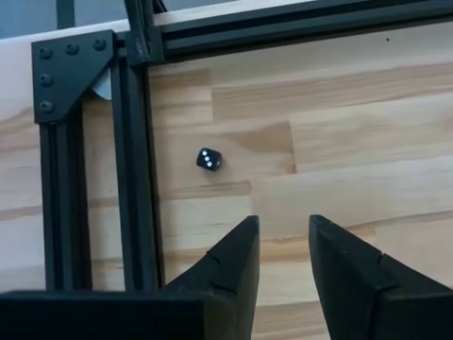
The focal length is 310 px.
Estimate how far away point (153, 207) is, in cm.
21.3
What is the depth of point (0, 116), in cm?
24.0
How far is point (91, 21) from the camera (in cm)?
23.9
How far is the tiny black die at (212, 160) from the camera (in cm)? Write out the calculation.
Actual size: about 1.8 cm
Edges: (197, 155), (221, 164)
Size in the image = sqrt((221 - 197)^2 + (164 - 155)^2) = 26 px
Depth = focal length * actual size / size in the image = 310 * 1.8 / 26 = 21.5 cm
